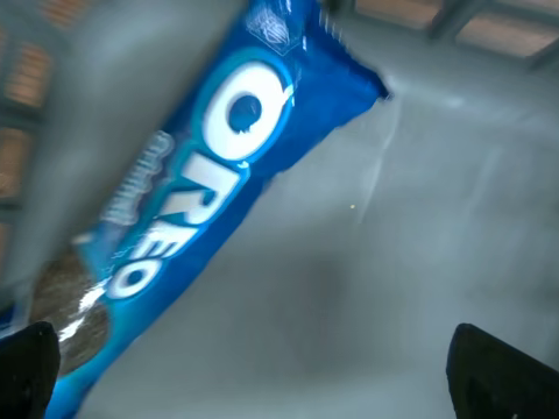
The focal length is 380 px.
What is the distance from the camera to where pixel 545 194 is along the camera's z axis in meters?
0.181

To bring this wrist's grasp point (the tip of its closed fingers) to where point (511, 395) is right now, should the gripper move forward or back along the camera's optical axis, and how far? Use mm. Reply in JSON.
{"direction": "back", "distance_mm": 24}

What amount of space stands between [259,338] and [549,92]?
174mm

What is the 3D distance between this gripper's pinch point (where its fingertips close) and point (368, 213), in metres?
0.104

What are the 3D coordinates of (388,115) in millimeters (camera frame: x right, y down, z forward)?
(50, -43, 180)

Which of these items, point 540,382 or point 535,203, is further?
point 535,203

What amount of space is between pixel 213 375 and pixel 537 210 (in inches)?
6.78

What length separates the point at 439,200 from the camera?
0.181 m

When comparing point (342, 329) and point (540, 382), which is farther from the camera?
point (342, 329)

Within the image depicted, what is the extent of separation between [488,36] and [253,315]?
0.168 meters

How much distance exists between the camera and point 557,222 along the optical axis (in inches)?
7.13

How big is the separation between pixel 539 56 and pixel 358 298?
0.135 meters

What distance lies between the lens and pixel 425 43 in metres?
0.178

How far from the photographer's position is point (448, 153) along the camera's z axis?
180mm

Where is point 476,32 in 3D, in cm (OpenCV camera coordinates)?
(8.8, -8.0, 17.7)

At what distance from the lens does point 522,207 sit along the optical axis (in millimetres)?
181

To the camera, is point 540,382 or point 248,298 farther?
point 248,298

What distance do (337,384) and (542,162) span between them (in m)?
0.140

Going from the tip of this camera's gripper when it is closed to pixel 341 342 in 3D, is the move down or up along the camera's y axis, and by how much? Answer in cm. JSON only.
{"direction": "down", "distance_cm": 3.0}

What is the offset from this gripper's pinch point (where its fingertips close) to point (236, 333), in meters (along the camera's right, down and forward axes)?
(-0.012, 0.027, 0.091)

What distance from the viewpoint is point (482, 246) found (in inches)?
7.19

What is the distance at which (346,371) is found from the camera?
0.185 meters

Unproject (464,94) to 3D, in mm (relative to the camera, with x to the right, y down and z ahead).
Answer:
(83, -52, 179)

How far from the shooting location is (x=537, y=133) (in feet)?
0.587

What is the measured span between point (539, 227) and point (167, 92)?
7.32 inches
